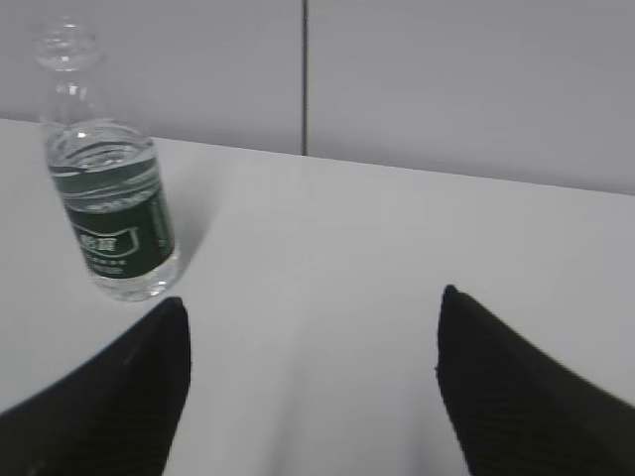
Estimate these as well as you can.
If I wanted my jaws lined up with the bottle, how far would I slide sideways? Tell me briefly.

For the bottle: 11.3cm to the left.

